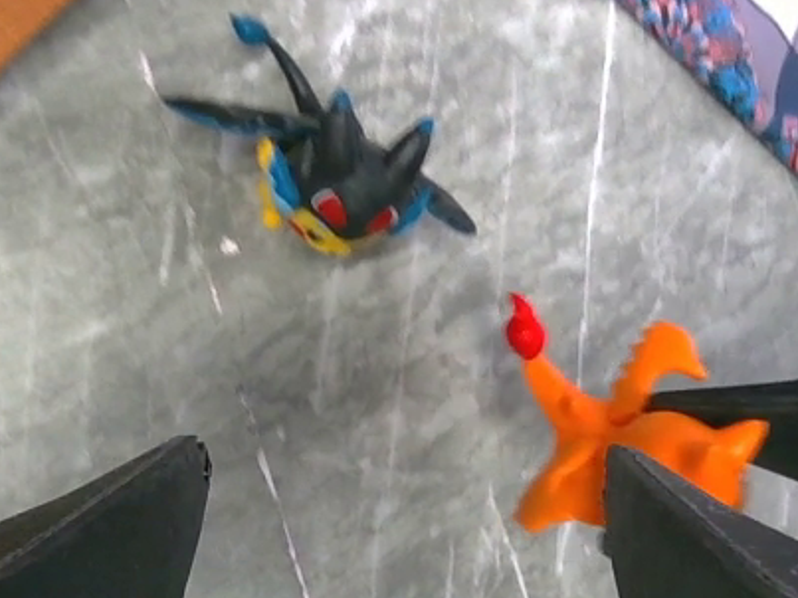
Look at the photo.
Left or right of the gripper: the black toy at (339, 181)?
left
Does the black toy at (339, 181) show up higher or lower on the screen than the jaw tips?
higher
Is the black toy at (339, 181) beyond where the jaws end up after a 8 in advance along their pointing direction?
no
